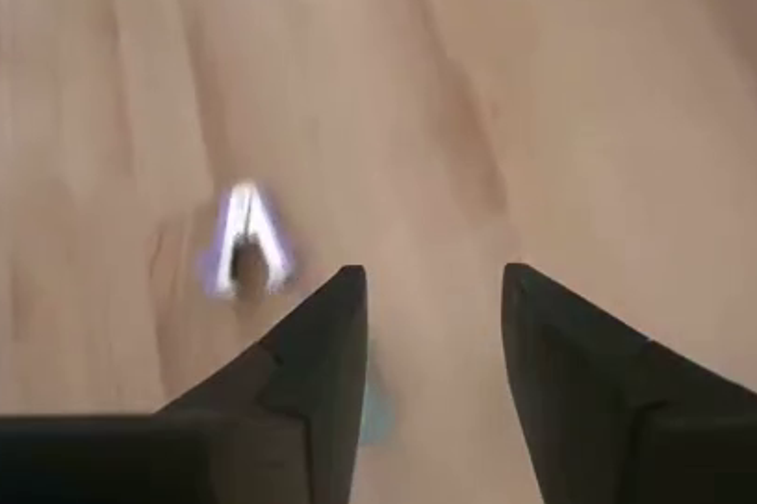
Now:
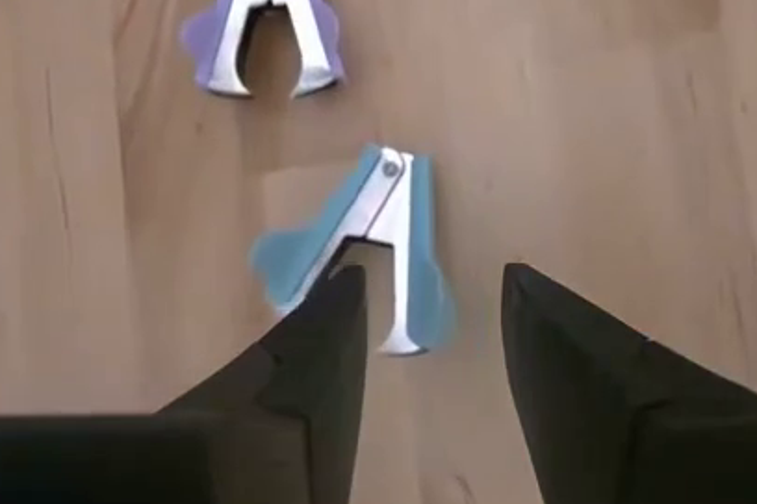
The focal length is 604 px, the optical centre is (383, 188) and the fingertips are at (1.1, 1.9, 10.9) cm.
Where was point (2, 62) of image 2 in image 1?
[71, 298]
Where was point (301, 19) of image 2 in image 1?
[267, 239]
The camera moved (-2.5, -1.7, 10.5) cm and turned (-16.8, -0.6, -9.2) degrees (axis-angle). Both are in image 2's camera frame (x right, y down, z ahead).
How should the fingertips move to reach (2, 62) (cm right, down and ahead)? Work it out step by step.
In image 1: (71, 298)
Lens distortion: small
Without the rotation = (71, 298) rotated by (16.8, 0.6, 9.2) degrees = (79, 69)
Disparity in x = 79 - 2 = 77 px
Pixels from centre = 79 - 383 = -304 px
Depth = (focal length * move right - pixels from centre * move ahead) / disparity = (604 * (-2.5) - (-304) * 10.5) / 77 = (-1510 - (-3192)) / 77 = 1682 / 77 = 21.8 cm
Right of the camera ~ -13.9 cm
Down from the camera ~ -4.6 cm
Offset = (right, down, depth) - fingertips = (-13.9, -4.6, 21.8) - (1.1, 1.9, 10.9) = (-15.0, -6.5, 10.9) cm
Would closing now pinch that exact spot? no
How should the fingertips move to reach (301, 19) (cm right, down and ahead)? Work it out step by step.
In image 1: (267, 239)
Lens distortion: small, but the parallax is too slight for a reliable depth
Depth by eye ~ 17.3 cm
Right of the camera = (x - centre x) * depth / focal length = (301 - 383) * 17.3 / 604 = -2.3 cm
Down from the camera = (y - centre y) * depth / focal length = (19 - 188) * 17.3 / 604 = -4.8 cm
Offset = (right, down, depth) - fingertips = (-2.3, -4.8, 17.3) - (1.1, 1.9, 10.9) = (-3.4, -6.7, 6.4) cm
Would closing now pinch that exact spot? no
